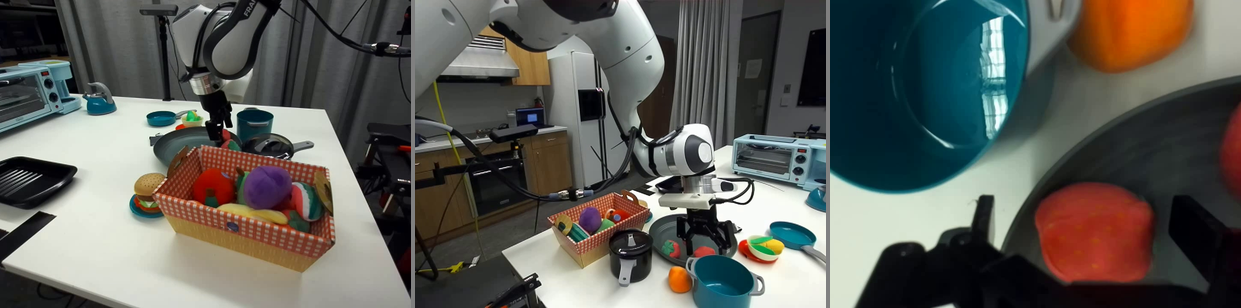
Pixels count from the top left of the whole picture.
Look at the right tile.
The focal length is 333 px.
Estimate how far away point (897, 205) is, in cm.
23.0
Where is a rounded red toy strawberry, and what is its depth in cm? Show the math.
Pixel: (1095, 238)
Edge pixels: (1037, 231), (1153, 232)
Apparent span = sqrt((1153 - 1037)**2 + (232 - 231)**2) = 116 px
Actual span ~ 4.9 cm
Distance = focal length * actual span / apparent span = 333 * 4.9 / 116 = 14.1 cm
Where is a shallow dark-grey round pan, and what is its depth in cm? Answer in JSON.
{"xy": [1147, 165], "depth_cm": 16.9}
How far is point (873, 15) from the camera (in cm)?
17.5
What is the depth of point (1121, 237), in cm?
13.6
